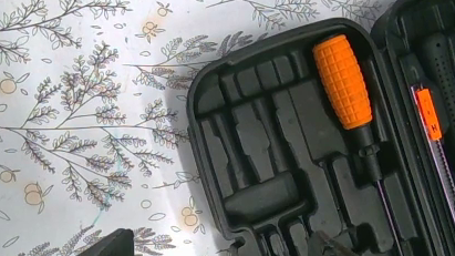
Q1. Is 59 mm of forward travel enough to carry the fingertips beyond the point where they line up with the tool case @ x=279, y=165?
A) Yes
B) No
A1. B) No

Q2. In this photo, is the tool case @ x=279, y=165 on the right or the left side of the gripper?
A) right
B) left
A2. A) right

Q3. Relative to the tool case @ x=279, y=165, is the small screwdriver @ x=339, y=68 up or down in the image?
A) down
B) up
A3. B) up

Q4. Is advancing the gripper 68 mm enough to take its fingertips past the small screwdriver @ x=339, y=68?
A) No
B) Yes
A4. A) No

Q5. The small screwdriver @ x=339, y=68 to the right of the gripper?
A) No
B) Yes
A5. B) Yes

